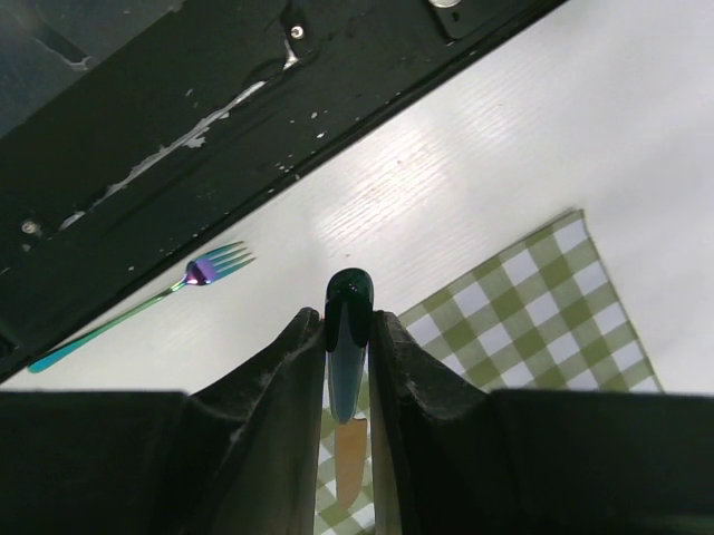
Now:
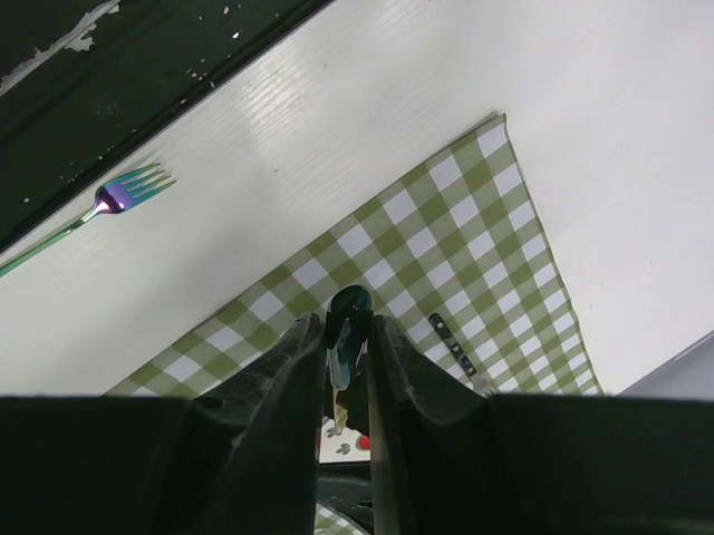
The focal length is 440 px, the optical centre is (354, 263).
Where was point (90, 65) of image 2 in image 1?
[199, 159]
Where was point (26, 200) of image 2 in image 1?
[131, 268]
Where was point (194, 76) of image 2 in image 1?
[282, 168]
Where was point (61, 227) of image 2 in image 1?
[153, 295]
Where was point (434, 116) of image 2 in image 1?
[507, 210]
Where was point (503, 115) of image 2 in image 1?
[581, 211]
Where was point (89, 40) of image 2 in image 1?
[202, 139]
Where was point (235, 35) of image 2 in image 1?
[320, 135]
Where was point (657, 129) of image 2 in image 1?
out of view
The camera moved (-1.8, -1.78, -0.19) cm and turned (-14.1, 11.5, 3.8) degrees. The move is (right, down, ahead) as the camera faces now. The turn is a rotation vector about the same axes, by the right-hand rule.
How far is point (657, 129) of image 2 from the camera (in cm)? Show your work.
Match in image 1: out of view, so can't triangulate
Depth by eye ≈ 43.8 cm
